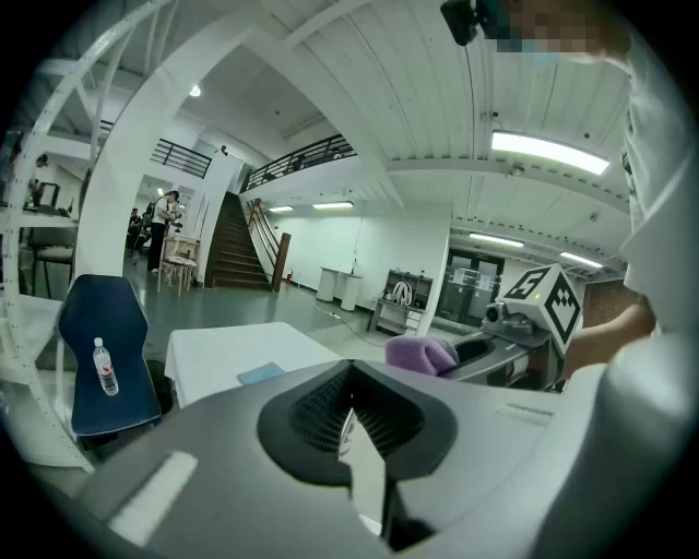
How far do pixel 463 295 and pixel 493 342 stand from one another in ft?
18.805

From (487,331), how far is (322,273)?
12.056 ft

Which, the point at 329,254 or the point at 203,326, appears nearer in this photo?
the point at 203,326

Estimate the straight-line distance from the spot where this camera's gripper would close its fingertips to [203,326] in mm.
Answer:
1840

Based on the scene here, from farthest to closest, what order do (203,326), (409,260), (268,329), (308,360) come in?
(409,260)
(203,326)
(268,329)
(308,360)

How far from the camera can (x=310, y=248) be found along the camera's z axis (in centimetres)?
439.7

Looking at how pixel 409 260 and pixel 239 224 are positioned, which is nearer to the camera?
pixel 409 260

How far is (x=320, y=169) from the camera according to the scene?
299.2 cm

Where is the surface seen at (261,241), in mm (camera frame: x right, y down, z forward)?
(-2206, -924, 3818)

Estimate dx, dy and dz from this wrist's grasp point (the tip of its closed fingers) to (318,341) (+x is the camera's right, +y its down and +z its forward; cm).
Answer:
(-39.3, 73.0, 185.3)

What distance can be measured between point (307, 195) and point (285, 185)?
2.175ft

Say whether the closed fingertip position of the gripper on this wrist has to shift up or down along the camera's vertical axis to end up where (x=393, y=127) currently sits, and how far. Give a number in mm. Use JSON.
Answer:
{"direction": "up", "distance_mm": 1862}

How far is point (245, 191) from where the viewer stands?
16.505 ft

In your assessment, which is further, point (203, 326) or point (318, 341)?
point (318, 341)

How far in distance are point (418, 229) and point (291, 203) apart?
148.68 inches

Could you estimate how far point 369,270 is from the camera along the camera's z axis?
11.492 ft

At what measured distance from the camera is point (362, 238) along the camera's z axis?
368.4 centimetres

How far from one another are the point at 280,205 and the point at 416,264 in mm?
4402

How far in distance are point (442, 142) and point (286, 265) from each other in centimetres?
467.5

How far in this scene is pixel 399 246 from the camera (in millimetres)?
3254

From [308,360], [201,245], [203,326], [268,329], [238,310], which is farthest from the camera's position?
[201,245]

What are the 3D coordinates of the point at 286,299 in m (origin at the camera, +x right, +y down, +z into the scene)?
(-1.162, 0.395, 2.938)

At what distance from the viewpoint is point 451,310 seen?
4790 mm

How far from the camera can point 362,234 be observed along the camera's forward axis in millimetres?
3696

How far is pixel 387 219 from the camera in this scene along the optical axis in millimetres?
3436

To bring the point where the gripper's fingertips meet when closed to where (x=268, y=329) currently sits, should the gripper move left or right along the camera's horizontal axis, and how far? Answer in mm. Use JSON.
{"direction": "left", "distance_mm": 445}

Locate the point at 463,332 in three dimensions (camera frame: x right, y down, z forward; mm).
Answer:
(3491, 1655, 4327)
